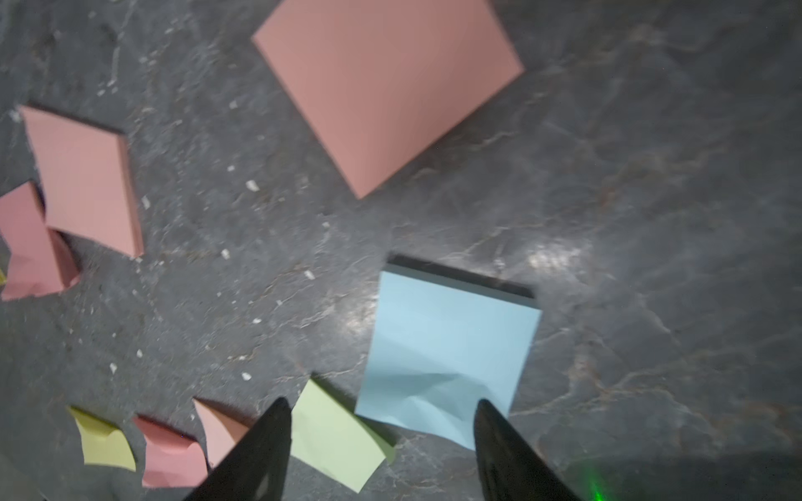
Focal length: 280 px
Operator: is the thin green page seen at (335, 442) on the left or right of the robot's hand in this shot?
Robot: Left
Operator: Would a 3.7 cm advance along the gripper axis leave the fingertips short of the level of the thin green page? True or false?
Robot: True
